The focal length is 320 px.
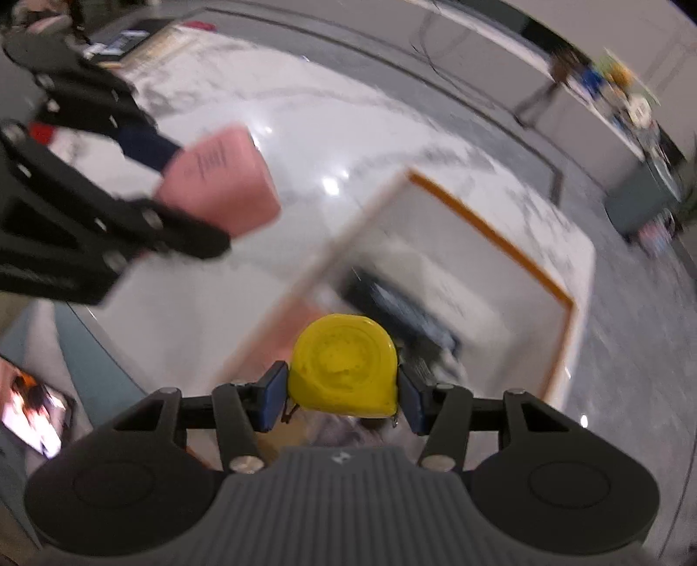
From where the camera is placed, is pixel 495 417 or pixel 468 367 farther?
pixel 468 367

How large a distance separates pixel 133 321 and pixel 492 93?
65.52 inches

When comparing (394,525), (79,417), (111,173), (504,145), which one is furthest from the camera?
(504,145)

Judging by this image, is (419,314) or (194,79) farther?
(194,79)

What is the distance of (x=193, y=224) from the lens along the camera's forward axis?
0.338 ft

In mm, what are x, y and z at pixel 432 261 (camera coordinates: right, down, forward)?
(90, -34, 332)

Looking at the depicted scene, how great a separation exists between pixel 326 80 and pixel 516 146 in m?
1.067

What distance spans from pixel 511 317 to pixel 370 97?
406mm

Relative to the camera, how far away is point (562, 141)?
1208 millimetres

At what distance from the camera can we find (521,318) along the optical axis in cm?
31.8

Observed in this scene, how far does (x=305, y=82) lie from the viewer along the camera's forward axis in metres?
0.466

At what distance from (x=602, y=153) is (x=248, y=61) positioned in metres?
1.561

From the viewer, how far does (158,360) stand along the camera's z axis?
0.914 feet

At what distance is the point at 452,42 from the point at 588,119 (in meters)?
0.725

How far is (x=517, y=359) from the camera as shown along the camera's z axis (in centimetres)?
29.0

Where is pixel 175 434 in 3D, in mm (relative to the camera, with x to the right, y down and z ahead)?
(-40, 33, 65)

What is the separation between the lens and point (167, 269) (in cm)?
31.3

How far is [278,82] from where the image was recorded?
1.501 ft

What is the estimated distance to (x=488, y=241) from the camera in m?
0.268

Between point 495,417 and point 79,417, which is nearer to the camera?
point 495,417

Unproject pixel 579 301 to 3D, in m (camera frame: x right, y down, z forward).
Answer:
(0.349, 0.010, 0.399)

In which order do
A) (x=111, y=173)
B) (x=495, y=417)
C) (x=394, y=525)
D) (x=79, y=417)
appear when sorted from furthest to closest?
(x=111, y=173) > (x=79, y=417) > (x=495, y=417) > (x=394, y=525)

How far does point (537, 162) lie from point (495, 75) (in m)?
0.470
